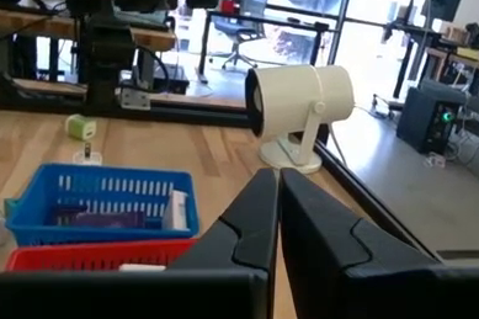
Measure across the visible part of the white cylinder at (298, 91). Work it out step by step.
True span ~ 9.3 cm
Opposite edges: (296, 66), (303, 127)
Span in pixels = sqrt((303 - 296)**2 + (127 - 66)**2) = 61 px
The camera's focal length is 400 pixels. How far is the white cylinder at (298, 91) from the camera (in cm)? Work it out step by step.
Distance = focal length * true span / span in pixels = 400 * 9.3 / 61 = 61.0 cm
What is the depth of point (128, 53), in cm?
67.1
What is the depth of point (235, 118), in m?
0.770
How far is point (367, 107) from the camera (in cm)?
395.8
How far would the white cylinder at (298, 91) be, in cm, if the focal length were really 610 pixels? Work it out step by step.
Distance = focal length * true span / span in pixels = 610 * 9.3 / 61 = 93.0 cm
